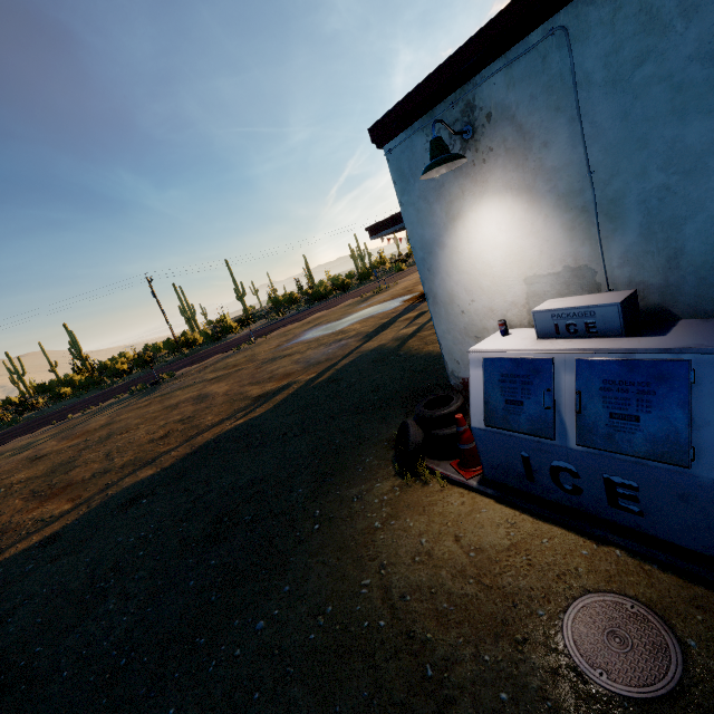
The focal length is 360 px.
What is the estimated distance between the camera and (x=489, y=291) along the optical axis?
163 inches

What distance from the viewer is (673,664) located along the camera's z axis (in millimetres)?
2172

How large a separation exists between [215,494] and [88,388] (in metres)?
32.3

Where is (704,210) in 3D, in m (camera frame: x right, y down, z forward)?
(2.45, -1.03, 2.52)

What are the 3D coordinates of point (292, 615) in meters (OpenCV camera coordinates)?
(-0.63, 2.55, 3.53)

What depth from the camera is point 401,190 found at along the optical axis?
4.55m

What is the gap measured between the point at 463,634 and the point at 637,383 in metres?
2.32

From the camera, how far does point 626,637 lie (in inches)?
93.5

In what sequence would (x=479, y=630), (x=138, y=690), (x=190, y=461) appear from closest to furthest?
(x=479, y=630)
(x=138, y=690)
(x=190, y=461)

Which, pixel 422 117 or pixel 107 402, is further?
pixel 107 402

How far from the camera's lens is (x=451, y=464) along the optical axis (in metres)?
4.53

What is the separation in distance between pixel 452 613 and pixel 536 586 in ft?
2.34

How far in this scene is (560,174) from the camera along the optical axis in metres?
3.11

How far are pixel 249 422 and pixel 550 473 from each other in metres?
7.94

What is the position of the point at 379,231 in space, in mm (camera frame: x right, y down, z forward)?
(1351, -7416, 21094)

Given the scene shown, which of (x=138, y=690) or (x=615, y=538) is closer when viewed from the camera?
(x=615, y=538)

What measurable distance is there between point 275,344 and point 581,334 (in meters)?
20.0

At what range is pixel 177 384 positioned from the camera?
19.7 metres

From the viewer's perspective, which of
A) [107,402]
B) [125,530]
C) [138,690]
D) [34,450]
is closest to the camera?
[138,690]

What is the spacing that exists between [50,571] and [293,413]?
17.0 feet

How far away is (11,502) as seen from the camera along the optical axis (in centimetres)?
1018

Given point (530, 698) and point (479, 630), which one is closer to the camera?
point (530, 698)

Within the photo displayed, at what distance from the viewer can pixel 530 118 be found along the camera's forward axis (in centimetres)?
312
